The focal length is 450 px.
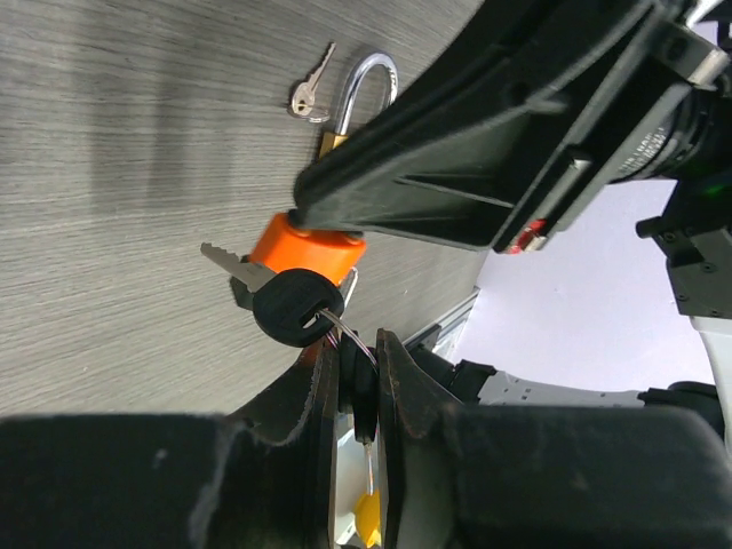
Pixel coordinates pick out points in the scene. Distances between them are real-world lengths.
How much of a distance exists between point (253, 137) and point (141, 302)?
0.319 ft

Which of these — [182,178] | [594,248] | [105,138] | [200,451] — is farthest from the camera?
[594,248]

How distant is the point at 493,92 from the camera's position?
0.445 feet

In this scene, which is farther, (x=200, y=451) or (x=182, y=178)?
(x=182, y=178)

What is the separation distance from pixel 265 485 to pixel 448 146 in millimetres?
122

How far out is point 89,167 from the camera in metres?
0.165

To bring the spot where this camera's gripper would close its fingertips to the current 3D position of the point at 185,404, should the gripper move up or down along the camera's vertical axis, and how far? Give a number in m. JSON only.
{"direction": "down", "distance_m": 0.061}

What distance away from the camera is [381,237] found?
408 millimetres

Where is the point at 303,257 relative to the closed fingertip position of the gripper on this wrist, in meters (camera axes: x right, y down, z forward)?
(-0.020, -0.025, 0.019)

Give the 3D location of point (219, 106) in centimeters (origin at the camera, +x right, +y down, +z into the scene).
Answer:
(-6.6, -7.6, 19.9)

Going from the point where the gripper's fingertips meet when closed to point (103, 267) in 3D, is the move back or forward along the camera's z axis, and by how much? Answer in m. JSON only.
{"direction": "forward", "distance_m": 0.039}

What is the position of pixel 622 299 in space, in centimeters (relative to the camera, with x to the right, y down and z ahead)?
(45.0, 3.9, 78.5)

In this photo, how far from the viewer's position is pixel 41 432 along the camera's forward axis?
0.107 feet

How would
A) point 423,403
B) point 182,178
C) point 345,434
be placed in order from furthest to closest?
point 345,434 > point 182,178 > point 423,403

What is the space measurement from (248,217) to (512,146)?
0.148 metres

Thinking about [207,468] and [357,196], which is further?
[357,196]

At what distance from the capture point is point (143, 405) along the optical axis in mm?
247

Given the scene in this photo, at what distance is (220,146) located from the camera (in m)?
0.210

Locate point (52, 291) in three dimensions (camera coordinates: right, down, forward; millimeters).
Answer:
(-124, 6, 174)

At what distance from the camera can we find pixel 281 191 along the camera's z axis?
0.860 ft

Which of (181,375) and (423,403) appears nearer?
(423,403)

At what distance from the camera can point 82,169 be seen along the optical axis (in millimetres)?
163

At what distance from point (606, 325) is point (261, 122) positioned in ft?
2.560

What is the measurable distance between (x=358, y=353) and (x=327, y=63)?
186 mm

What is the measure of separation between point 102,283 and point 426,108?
5.98 inches

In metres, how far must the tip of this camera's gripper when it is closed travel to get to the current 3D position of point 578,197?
0.096

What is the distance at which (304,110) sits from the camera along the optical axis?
24.4 centimetres
